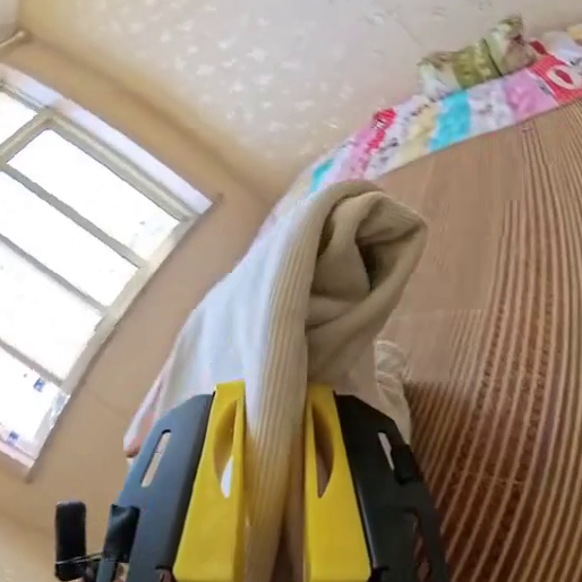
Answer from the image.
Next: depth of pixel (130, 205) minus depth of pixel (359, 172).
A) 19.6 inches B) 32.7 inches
B
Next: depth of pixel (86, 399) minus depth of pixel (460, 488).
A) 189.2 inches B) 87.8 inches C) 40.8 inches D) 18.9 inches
C
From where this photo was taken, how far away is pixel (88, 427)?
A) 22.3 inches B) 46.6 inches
B
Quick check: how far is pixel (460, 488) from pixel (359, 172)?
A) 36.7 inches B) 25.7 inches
A
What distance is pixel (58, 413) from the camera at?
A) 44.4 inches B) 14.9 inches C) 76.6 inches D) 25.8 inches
A
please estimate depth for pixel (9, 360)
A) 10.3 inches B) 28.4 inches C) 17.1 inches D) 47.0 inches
D
